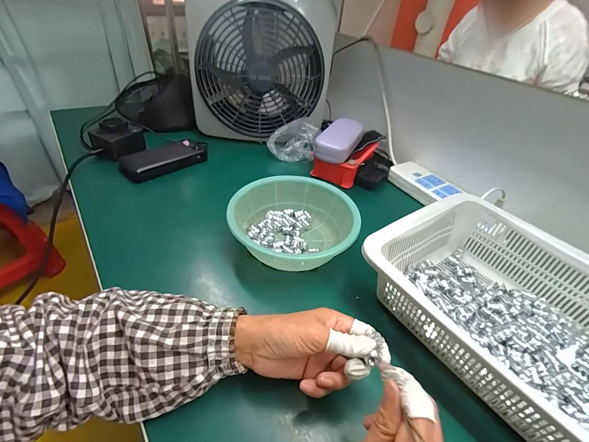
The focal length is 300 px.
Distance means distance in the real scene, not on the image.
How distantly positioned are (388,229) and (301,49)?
1.484 feet

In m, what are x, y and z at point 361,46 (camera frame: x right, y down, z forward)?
(0.148, -0.389, 0.671)

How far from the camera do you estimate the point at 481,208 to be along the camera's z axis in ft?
1.47

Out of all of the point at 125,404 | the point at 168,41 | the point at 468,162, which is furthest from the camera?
the point at 168,41

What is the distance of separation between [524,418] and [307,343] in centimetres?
20.2

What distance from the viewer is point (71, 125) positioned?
2.579ft

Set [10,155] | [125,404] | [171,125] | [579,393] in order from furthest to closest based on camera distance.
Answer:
[10,155] > [171,125] > [579,393] > [125,404]

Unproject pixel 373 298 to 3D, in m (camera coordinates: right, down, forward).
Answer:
(0.104, 0.101, 0.397)

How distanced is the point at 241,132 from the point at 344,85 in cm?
26.8

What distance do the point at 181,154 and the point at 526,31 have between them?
3.791 ft

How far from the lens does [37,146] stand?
142.9cm

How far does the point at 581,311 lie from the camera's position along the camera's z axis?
38.7cm

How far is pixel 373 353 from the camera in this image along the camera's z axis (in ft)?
0.85

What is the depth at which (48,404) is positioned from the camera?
0.25m

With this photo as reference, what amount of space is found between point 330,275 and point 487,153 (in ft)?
1.38

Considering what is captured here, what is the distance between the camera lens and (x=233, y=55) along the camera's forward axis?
62.8 cm

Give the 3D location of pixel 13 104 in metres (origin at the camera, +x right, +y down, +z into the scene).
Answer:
(-1.288, -0.534, 1.382)

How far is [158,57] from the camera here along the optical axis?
1.69 meters

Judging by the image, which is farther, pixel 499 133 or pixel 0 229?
pixel 0 229

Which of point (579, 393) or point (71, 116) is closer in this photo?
point (579, 393)

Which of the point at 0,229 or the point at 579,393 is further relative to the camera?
the point at 0,229

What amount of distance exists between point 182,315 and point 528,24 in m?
1.32

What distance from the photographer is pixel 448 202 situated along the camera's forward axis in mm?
438
